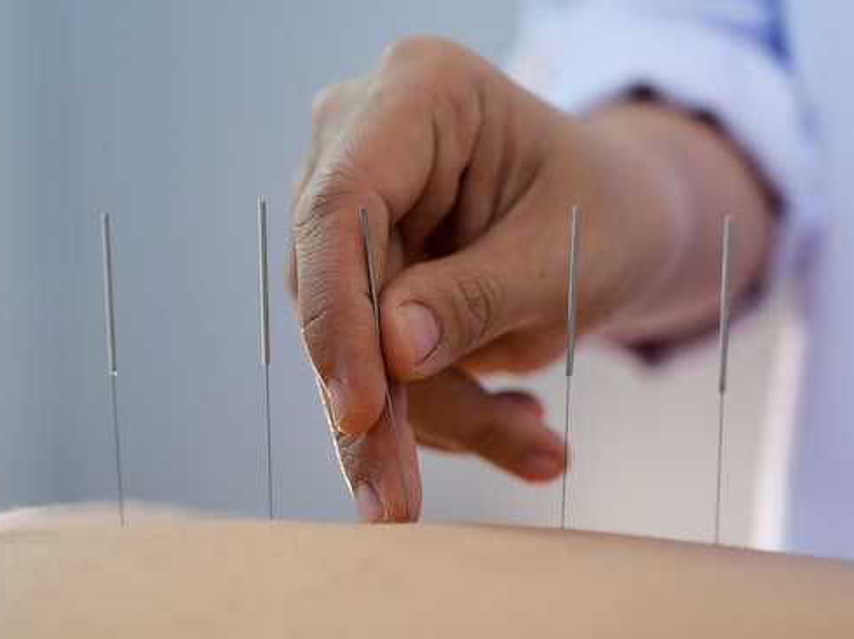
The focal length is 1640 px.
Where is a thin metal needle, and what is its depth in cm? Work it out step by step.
Pixel: (724, 363)
Endpoints: (717, 544), (727, 216)
Size in the image = √((727 - 717)² + (544 - 216)²) = 328 px
True size ≈ 7.0 cm
Depth = focal length × true size / size in the image = 1640 × 7.0 / 328 = 35.0 cm
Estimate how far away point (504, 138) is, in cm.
40.5
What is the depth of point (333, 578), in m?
0.285
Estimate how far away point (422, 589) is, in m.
0.280
